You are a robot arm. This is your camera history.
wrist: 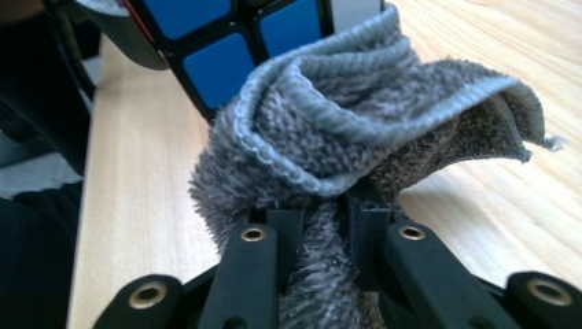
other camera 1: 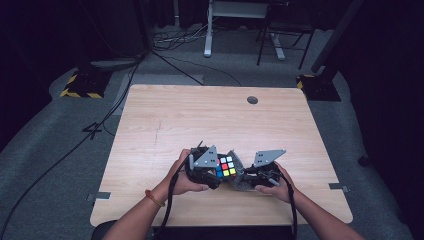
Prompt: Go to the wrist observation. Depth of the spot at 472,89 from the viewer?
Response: Estimated at 78mm.

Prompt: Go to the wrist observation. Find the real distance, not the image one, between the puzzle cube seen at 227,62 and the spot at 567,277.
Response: approx 171mm

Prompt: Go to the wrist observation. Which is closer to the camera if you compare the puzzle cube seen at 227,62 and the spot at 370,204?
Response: It's the spot at 370,204.

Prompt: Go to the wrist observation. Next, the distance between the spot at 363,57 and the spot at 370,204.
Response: Just about 38mm.

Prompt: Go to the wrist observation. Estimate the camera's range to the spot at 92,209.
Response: Close to 187mm.

